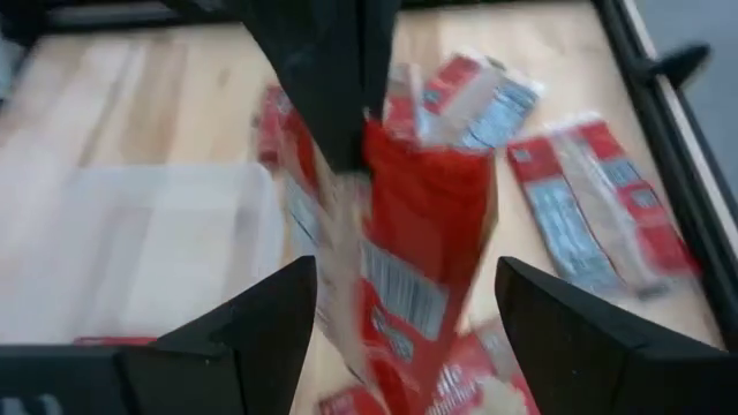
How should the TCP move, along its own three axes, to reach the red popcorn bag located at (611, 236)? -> Shift 0.184 m right, 0.070 m down and 0.178 m forward.
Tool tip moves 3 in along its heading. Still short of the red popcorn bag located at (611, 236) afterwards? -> Yes
